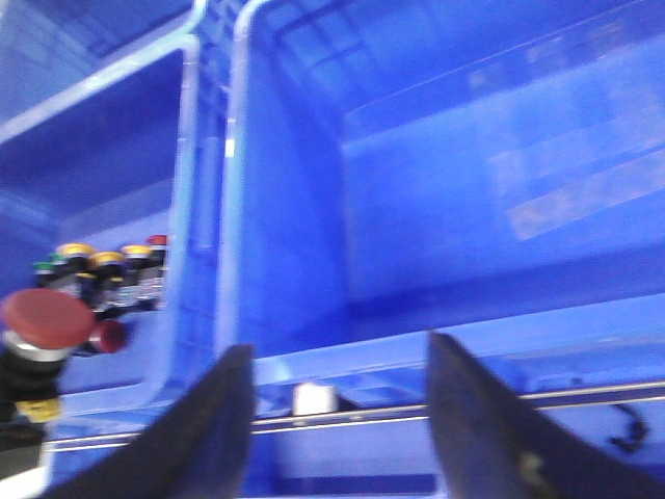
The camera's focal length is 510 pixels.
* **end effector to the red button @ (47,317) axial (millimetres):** 105
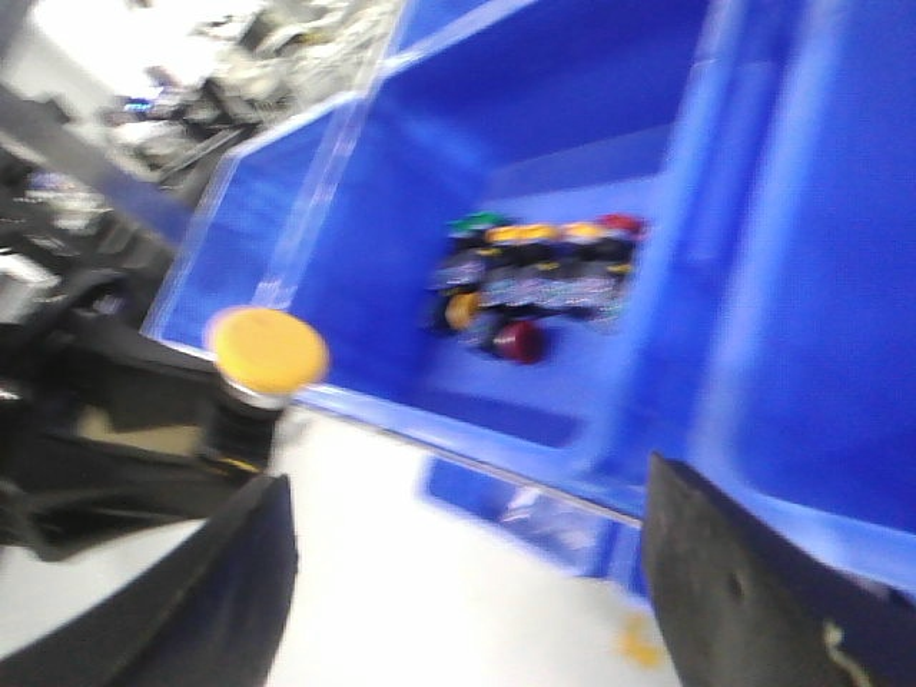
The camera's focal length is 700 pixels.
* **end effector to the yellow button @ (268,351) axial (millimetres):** 119
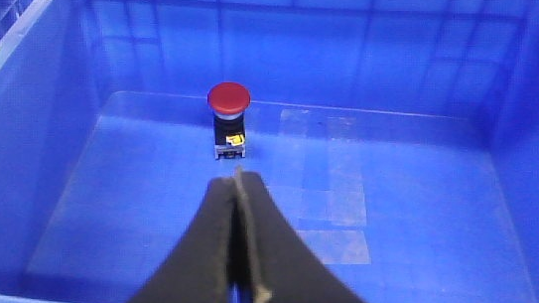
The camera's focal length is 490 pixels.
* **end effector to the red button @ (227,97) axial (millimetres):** 310
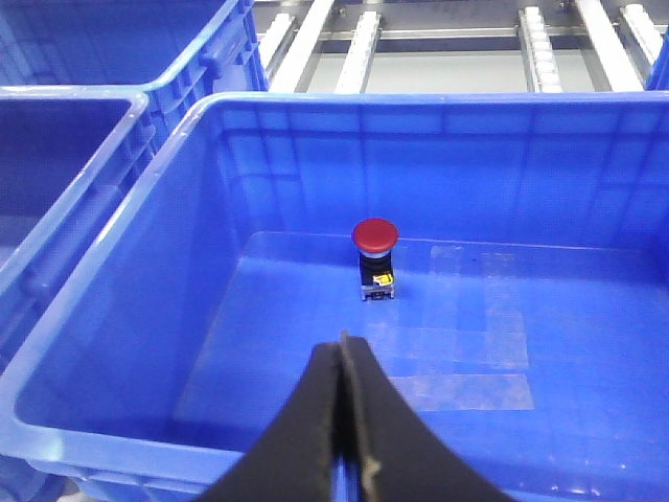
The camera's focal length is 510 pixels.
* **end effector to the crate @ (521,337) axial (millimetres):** 284
